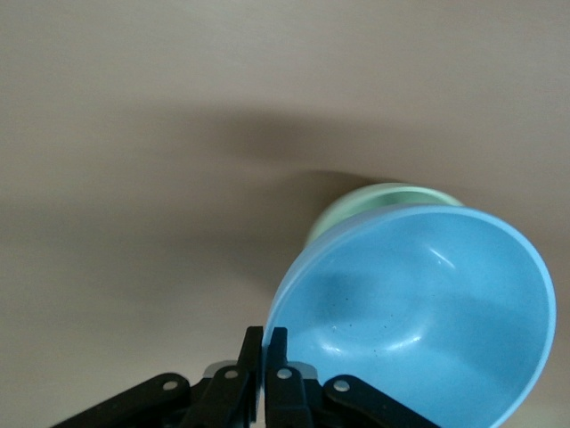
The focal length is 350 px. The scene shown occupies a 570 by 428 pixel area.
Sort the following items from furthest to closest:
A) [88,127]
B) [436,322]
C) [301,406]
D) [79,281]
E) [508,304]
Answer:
1. [79,281]
2. [88,127]
3. [436,322]
4. [508,304]
5. [301,406]

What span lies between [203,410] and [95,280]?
25.4 cm

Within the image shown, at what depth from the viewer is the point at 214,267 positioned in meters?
0.30

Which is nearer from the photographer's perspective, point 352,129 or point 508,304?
point 508,304

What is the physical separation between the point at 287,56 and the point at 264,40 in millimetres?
18

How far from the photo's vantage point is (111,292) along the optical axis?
12.05 inches

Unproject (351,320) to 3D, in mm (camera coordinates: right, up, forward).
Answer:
(34, -54, 182)

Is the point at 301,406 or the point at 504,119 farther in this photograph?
the point at 504,119

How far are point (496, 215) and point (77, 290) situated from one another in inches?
14.90

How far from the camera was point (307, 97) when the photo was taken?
251mm

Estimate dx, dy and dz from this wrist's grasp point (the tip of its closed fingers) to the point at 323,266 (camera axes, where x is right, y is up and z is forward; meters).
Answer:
(0.029, 0.038, 0.012)

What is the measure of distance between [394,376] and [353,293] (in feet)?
0.15

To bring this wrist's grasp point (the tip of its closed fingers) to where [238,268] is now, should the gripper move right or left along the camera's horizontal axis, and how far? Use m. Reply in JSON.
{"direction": "left", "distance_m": 0.034}

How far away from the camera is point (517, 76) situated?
0.841 ft

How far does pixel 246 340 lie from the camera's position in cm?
14.7

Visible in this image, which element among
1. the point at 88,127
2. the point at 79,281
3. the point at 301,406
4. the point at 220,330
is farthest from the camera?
the point at 220,330

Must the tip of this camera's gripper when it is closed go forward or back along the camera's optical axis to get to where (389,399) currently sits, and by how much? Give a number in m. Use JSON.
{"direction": "back", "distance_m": 0.061}

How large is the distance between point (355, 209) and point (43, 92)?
235 millimetres

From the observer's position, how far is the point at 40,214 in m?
0.27

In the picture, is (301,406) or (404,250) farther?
(404,250)

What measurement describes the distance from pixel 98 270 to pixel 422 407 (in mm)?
267

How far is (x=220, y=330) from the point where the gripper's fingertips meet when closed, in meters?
0.18

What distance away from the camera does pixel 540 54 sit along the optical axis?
0.25 metres

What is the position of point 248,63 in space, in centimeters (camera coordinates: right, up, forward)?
(-2.7, 10.6, 23.8)

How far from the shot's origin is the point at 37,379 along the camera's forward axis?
0.34 m

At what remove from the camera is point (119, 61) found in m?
0.23

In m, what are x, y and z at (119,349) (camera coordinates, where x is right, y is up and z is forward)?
(-0.164, -0.129, 0.335)
